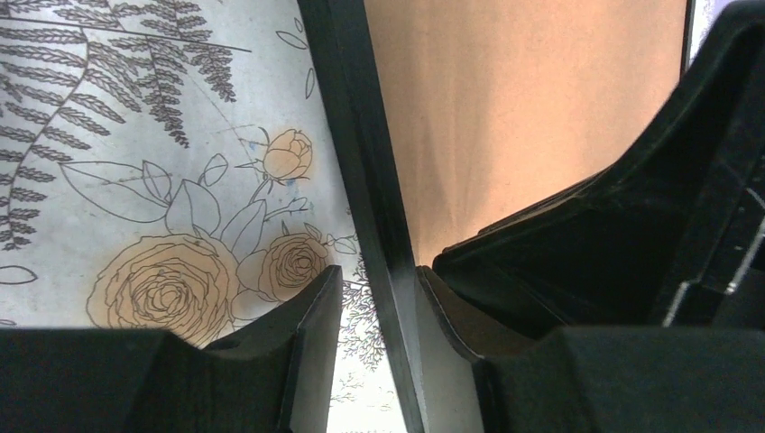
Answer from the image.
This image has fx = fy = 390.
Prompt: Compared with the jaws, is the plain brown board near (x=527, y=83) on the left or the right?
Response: right

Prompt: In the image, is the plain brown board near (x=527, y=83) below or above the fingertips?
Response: above

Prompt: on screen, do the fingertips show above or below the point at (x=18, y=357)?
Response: above

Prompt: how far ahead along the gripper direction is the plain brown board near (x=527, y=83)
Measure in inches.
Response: 4.3

